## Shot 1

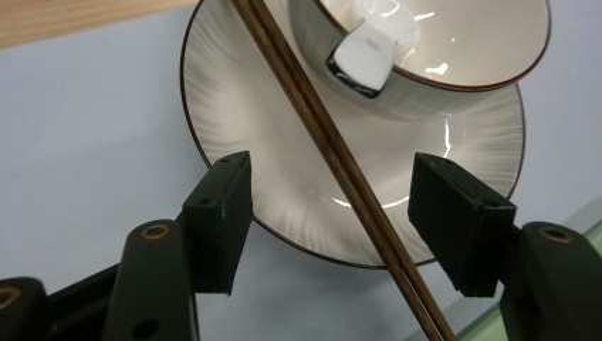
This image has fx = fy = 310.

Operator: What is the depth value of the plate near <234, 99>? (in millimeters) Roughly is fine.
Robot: 160
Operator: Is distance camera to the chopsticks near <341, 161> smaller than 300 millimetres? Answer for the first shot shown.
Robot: Yes.
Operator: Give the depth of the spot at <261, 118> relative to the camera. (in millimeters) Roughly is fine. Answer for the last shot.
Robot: 162
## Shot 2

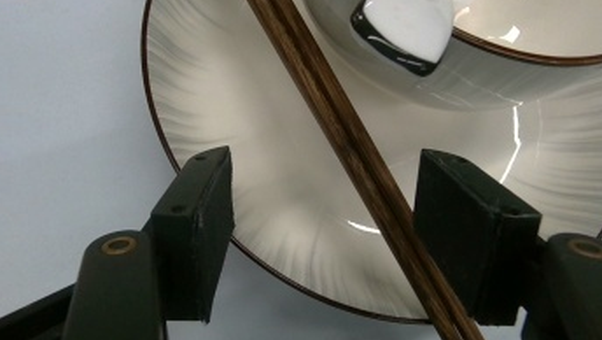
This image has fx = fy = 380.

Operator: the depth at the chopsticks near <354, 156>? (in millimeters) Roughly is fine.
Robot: 102
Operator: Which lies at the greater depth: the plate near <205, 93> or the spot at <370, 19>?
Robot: plate near <205, 93>
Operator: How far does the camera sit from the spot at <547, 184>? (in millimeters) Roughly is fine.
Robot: 154
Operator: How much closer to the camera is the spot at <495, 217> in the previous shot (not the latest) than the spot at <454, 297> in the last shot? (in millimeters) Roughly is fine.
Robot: 29
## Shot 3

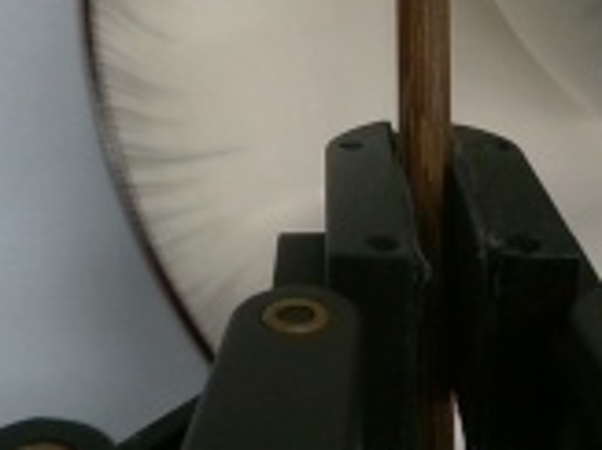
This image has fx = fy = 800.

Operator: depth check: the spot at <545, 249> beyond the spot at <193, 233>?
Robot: No.
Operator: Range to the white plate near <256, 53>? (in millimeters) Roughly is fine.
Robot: 134
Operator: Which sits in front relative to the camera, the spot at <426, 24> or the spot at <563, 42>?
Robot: spot at <426, 24>
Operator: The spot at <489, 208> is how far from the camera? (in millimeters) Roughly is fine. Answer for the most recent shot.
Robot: 82
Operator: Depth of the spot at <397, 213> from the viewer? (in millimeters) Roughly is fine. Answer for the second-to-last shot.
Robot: 101
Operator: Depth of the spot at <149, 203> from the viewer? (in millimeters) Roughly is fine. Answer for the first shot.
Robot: 148
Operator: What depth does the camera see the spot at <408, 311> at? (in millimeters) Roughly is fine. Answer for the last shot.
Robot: 76
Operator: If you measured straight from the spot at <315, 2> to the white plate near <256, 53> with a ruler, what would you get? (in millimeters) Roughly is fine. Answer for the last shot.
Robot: 15
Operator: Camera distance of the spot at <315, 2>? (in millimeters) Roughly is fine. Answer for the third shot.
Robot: 139
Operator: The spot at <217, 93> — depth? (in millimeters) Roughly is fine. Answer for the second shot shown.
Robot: 141
